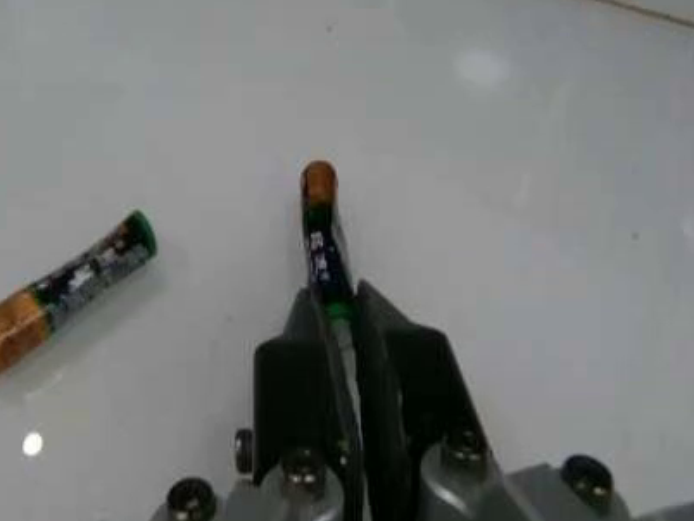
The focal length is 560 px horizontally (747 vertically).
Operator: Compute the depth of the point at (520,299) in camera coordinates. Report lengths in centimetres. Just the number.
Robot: 14.3
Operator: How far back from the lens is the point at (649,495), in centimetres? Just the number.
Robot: 11.5
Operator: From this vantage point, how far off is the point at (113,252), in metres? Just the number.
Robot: 0.128
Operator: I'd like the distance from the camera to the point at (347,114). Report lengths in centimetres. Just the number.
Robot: 18.4
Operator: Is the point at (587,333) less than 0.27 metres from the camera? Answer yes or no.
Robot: Yes.
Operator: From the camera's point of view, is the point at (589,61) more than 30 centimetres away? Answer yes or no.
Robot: No.
